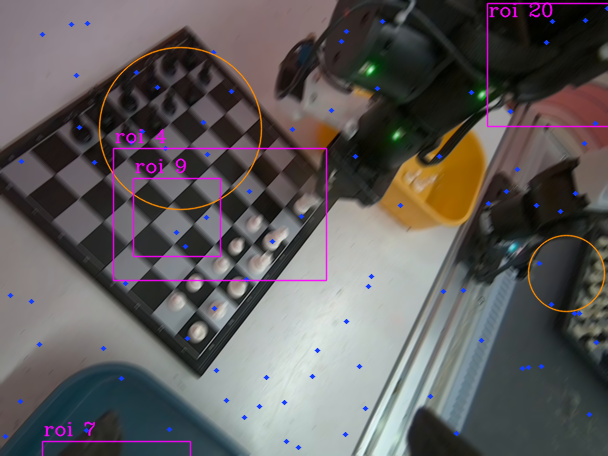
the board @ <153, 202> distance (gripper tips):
0.28 m.
